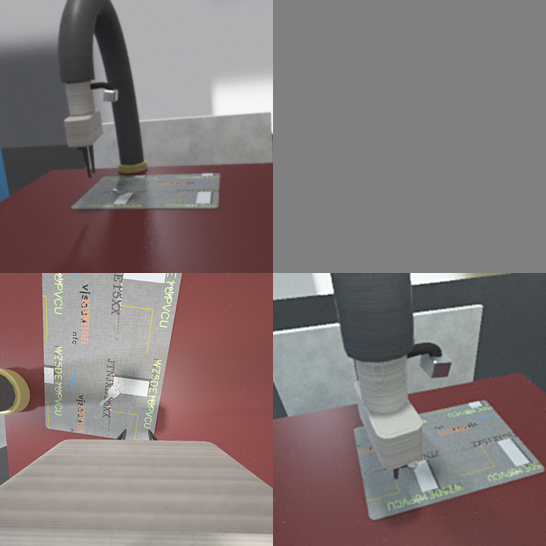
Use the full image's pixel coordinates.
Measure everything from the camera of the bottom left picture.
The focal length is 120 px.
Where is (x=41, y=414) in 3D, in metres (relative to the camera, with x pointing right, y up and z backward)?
(-0.204, -0.010, -0.252)

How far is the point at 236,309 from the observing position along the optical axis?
198 mm

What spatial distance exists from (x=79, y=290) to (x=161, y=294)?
0.14 m

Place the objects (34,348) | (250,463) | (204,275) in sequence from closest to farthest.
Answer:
(204,275) → (34,348) → (250,463)

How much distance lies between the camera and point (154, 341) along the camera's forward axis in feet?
0.70

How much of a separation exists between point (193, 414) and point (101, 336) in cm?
23.0

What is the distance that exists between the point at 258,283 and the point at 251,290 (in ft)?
0.04

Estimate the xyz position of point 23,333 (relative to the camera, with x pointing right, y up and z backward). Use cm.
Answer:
(-21.2, 14.4, -22.2)

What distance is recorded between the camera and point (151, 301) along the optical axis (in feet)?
0.66

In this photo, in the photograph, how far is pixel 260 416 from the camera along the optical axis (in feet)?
0.76

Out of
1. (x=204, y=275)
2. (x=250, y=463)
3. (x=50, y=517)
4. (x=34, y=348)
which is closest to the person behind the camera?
(x=50, y=517)

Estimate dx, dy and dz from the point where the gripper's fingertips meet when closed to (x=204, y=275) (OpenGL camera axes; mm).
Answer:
(108, 250, -15)

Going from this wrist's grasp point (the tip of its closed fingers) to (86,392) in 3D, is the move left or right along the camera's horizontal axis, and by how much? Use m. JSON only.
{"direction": "left", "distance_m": 0.103}

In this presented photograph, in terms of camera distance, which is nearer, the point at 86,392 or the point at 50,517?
the point at 50,517

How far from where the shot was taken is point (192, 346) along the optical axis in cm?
21.2

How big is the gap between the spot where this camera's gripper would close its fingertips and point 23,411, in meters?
0.26

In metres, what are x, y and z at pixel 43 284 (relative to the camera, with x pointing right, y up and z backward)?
(-0.160, 0.216, -0.203)

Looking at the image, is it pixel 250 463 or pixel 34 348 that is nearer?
pixel 34 348

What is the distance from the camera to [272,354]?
0.21m

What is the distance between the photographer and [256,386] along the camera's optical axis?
220 mm

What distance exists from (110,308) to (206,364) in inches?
7.80

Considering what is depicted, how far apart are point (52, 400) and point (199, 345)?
11.95 inches

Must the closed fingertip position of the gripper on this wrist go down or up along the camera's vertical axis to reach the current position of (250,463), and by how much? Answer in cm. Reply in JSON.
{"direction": "down", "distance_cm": 8.2}

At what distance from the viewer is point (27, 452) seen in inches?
10.72

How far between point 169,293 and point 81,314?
0.16 meters

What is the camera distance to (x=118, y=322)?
20.9 cm

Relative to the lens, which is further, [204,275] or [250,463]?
[250,463]
